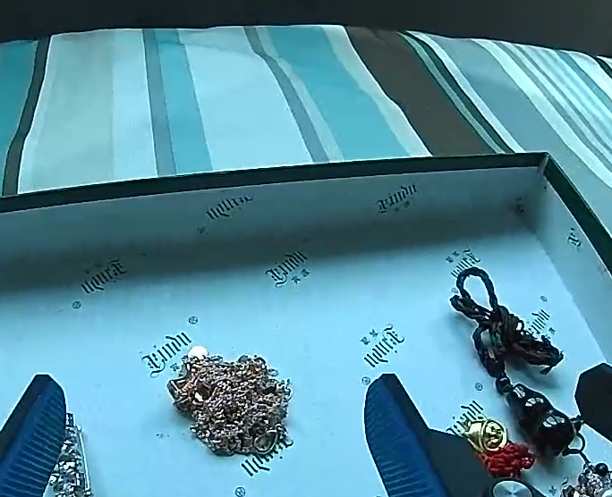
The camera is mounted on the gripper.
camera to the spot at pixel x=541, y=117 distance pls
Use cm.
37 centimetres

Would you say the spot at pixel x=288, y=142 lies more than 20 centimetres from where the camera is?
Yes

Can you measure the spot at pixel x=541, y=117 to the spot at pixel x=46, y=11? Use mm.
521 millimetres

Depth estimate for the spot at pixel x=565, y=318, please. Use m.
0.22 metres

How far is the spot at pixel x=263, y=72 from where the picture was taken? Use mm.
319 millimetres

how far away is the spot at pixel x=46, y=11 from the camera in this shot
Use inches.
21 inches

